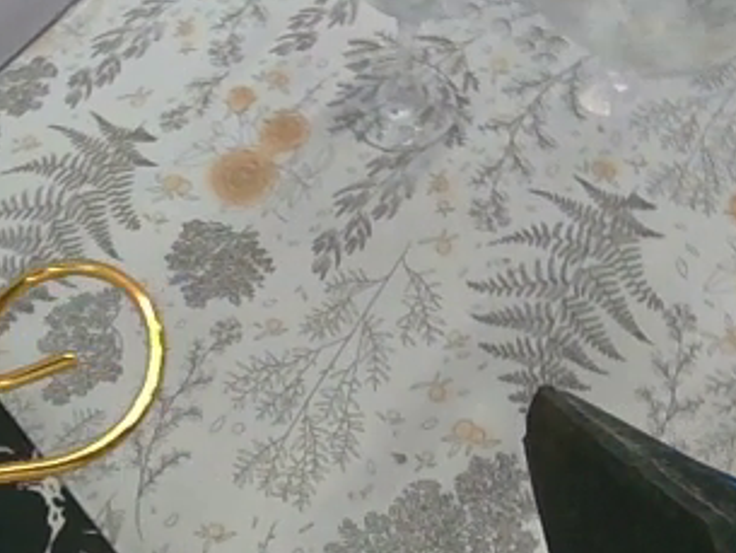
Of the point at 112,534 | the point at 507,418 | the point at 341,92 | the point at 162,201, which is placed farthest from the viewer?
the point at 341,92

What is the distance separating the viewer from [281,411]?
0.505 metres

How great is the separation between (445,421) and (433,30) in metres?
0.263

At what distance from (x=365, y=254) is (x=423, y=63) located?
141 millimetres

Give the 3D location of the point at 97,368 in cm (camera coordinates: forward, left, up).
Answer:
(51.4, 15.0, -5.1)

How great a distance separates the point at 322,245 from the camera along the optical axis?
55.1 cm

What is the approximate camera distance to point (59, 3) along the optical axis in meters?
0.637

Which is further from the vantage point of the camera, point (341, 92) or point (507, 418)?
point (341, 92)

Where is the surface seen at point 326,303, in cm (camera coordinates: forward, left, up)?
(53.4, 2.4, -1.5)

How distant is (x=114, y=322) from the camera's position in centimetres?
52.7

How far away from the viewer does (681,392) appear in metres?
0.516

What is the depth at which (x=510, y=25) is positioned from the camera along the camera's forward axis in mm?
624

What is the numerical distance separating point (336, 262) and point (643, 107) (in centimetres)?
21.3

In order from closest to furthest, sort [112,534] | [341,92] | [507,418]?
[112,534] < [507,418] < [341,92]

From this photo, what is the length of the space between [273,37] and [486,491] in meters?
0.319

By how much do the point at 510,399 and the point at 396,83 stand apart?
21.4 cm

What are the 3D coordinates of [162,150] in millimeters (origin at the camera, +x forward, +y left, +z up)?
(579, 127, 78)

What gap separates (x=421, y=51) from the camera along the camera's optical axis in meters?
0.614

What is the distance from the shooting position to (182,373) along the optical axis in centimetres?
51.4

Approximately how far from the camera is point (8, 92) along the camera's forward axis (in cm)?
59.8

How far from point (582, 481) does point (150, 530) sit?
0.387m

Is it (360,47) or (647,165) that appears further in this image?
(360,47)

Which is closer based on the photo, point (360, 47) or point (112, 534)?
point (112, 534)
